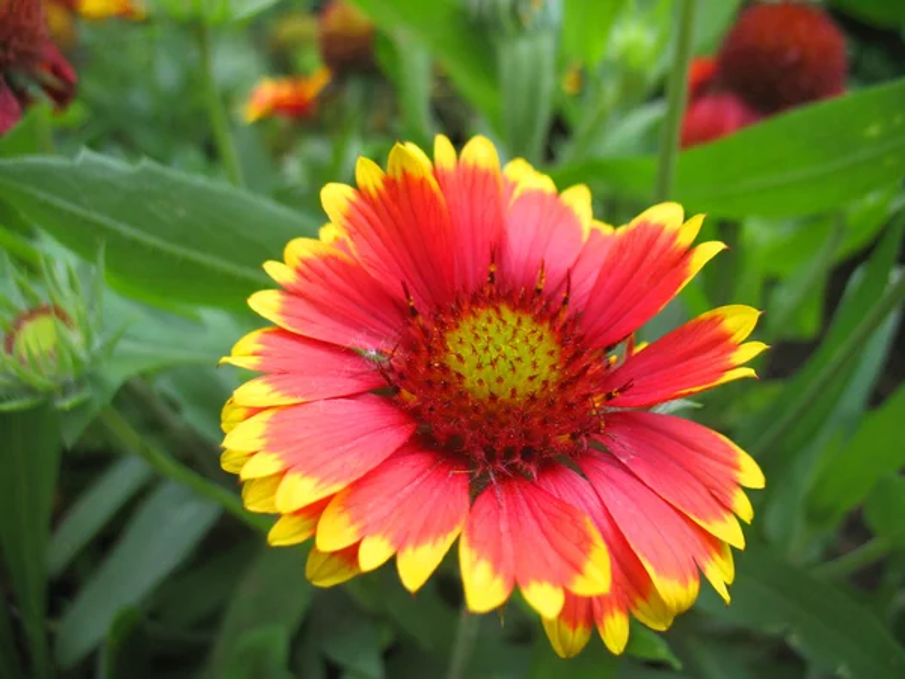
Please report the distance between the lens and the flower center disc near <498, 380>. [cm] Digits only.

17.1

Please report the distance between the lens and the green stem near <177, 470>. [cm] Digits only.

20.1

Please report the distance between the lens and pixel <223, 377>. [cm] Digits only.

23.2

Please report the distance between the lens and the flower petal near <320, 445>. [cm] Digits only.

15.3

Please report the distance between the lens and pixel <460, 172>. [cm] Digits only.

17.5

